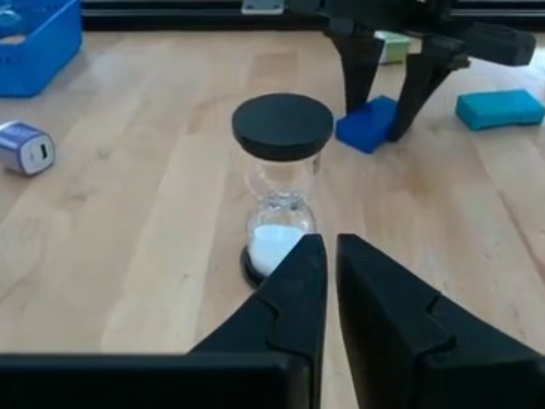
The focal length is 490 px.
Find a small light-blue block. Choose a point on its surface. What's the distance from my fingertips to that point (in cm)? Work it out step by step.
Where the fingertips would meet: at (325, 250), depth: about 11.0 cm
Small light-blue block: at (497, 108), depth: about 38.9 cm
Forward = object depth - fingertip depth = 38.9 - 11.0 = 27.9 cm
Right of the fingertips: about 16.5 cm
Down from the fingertips: about -6.5 cm
Total distance = sqrt(forward^2 + right^2 + down^2) = sqrt(27.9^2 + 16.5^2 + (-6.5)^2) = 33.1 cm
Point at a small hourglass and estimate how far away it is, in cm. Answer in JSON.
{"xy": [282, 122], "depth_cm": 21.9}
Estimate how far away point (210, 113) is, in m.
0.423
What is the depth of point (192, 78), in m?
0.476
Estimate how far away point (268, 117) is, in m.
0.222
